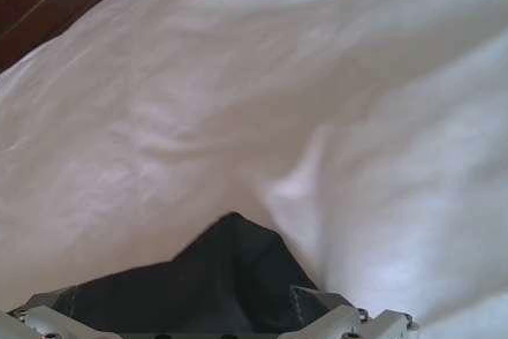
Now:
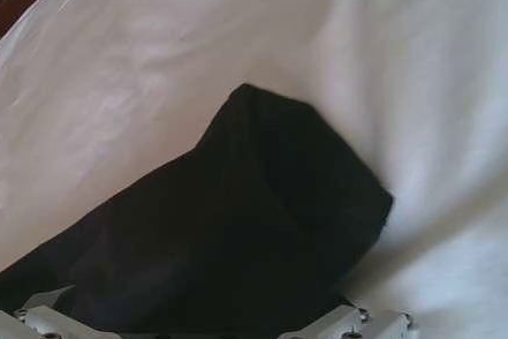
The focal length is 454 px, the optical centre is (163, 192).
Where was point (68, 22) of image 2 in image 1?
[74, 82]
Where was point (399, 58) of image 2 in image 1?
[347, 216]
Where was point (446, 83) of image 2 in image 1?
[375, 247]
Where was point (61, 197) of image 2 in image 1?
[51, 255]
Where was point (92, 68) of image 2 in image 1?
[94, 138]
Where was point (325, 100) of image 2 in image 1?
[290, 234]
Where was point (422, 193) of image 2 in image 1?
hidden
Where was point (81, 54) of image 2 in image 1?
[84, 120]
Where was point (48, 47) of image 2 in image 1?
[52, 101]
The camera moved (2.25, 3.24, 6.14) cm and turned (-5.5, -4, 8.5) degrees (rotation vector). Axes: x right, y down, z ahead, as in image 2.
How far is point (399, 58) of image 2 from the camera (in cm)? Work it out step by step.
Same point in image 1: (347, 216)
Lens distortion: small
Corrected for the turn = (347, 216) rotated by (5.5, 4, -8.5) degrees = (384, 142)
Disparity in y = 142 - 58 = 84 px
Pixels from centre = 142 - 192 = -50 px
Depth = (focal length × move down - pixels from centre × move ahead) / disparity = (454 × 3.24 - (-50) × 6.14) / 84 = (1470.96 - (-307)) / 84 = 1777.96 / 84 = 21.2 cm
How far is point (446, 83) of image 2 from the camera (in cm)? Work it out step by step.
Same point in image 1: (375, 247)
Lens distortion: small
Corrected for the turn = (375, 247) rotated by (5.5, 4, -8.5) degrees = (417, 169)
Disparity in y = 169 - 83 = 86 px
Pixels from centre = 169 - 192 = -23 px
Depth = (focal length × move down - pixels from centre × move ahead) / disparity = (454 × 3.24 - (-23) × 6.14) / 86 = (1470.96 - (-141.22)) / 86 = 1612.18 / 86 = 18.7 cm
